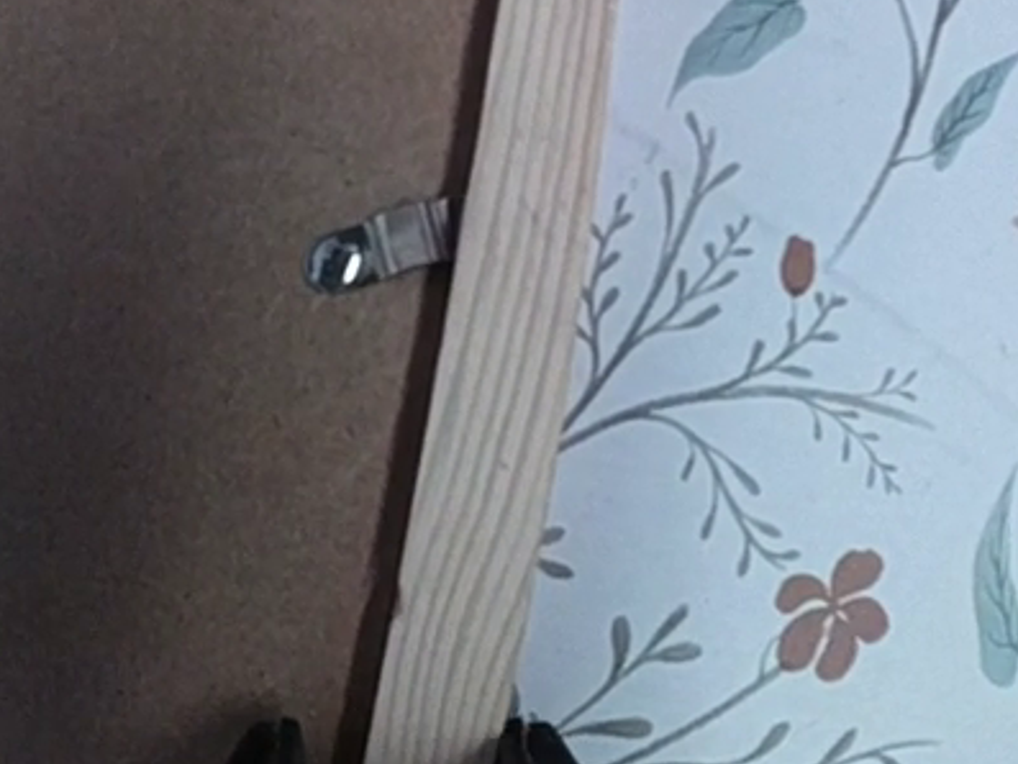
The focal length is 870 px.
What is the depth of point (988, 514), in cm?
10.3
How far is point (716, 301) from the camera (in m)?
0.112
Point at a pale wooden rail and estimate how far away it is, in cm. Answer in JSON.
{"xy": [524, 226], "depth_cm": 10.8}
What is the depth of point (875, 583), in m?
0.104
